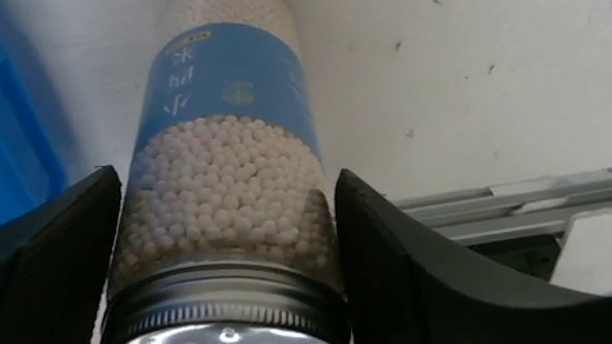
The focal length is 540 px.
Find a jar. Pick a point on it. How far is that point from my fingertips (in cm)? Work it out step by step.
Where the fingertips would meet: pixel (226, 180), depth ≈ 14.9 cm
Jar: pixel (225, 304), depth ≈ 10.3 cm
Forward = object depth - fingertip depth = 10.3 - 14.9 = -4.6 cm
Right of the fingertips ≈ 0.2 cm
Down from the fingertips ≈ 1.8 cm
Straight-line distance = √(forward² + right² + down²) = √((-4.6)² + 0.2² + 1.8²) = 4.9 cm
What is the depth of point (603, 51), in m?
0.261
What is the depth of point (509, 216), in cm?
33.2
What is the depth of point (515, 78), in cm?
26.6
